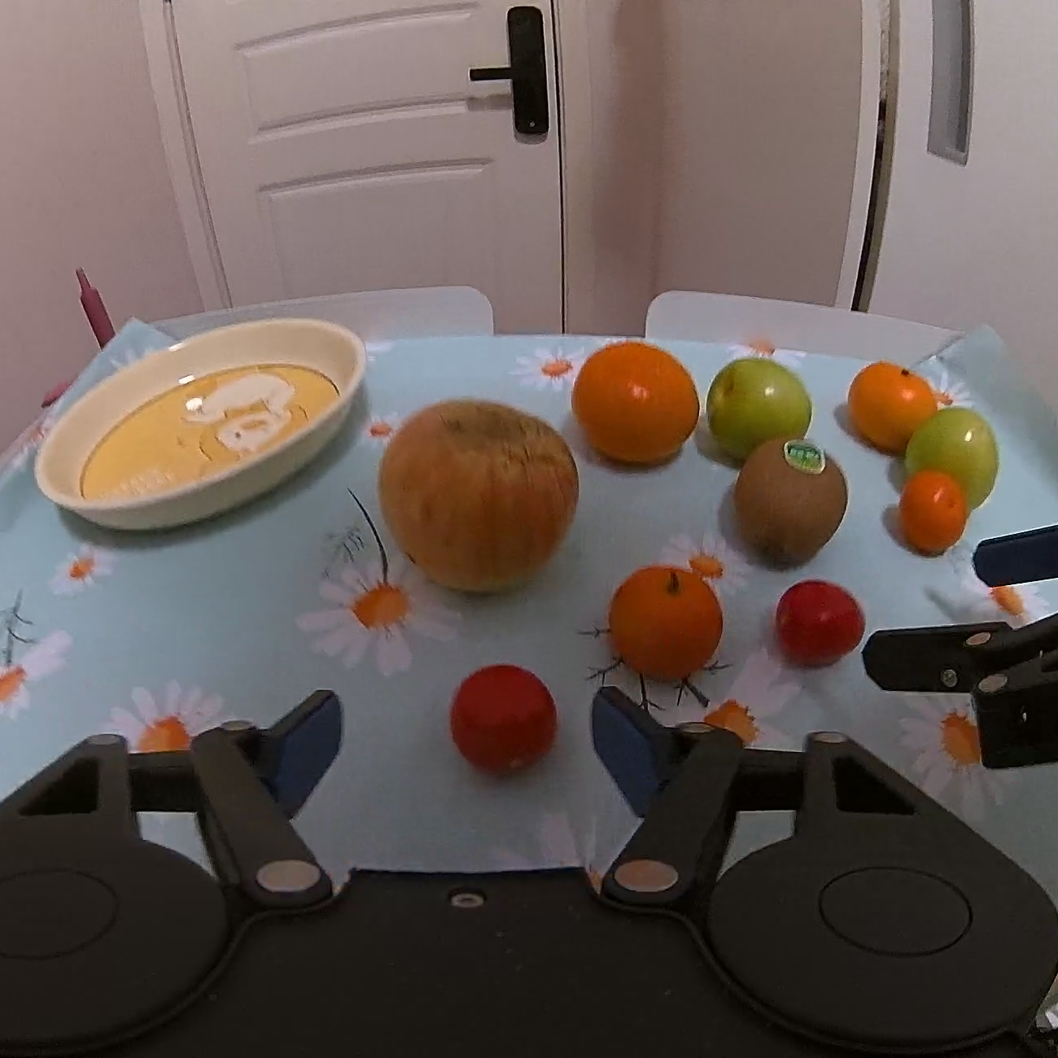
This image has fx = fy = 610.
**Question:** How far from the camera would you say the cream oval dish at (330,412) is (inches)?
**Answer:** ~10.7 in

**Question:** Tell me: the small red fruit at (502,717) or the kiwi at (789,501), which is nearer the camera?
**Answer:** the small red fruit

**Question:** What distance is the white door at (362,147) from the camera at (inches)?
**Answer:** ~39.1 in

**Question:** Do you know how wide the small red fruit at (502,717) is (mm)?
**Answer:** ~31 mm

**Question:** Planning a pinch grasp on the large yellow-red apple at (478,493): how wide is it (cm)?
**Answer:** ~6.9 cm

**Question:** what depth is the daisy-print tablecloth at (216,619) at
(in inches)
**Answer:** ~9.1 in

